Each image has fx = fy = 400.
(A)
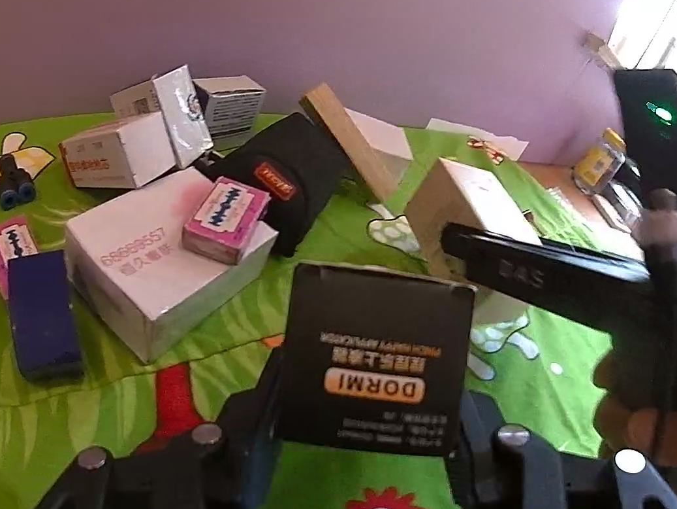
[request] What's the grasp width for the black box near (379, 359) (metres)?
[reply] 0.041 m.
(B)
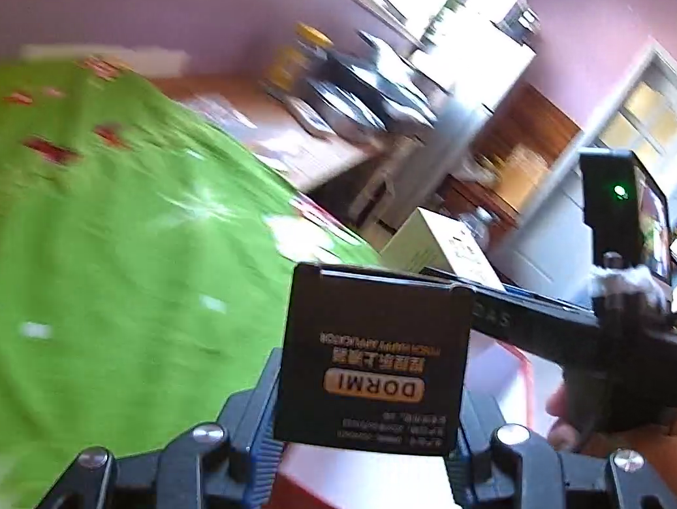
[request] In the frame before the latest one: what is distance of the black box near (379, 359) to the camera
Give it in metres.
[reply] 0.086 m.
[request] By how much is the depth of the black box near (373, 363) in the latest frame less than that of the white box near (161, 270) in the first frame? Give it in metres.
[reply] 0.072 m.
